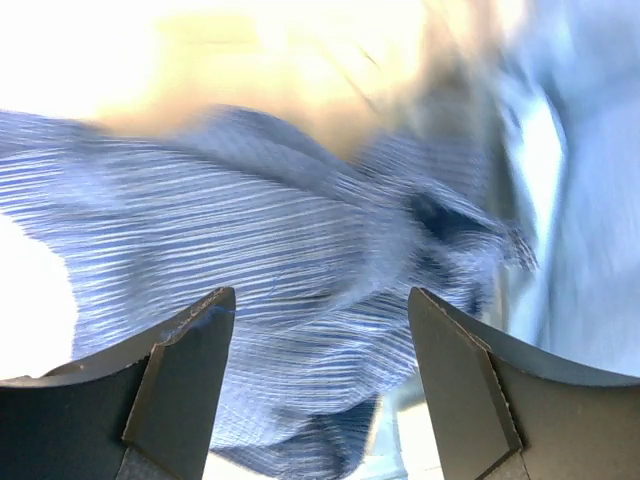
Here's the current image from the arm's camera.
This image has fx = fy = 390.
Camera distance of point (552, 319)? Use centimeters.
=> 30.7 cm
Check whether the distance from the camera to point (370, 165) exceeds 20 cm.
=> Yep
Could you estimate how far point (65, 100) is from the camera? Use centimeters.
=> 33.4 cm
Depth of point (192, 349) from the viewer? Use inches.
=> 4.1 in
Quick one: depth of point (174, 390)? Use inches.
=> 3.6 in
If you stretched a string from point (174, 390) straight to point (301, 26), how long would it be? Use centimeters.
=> 37.5 cm
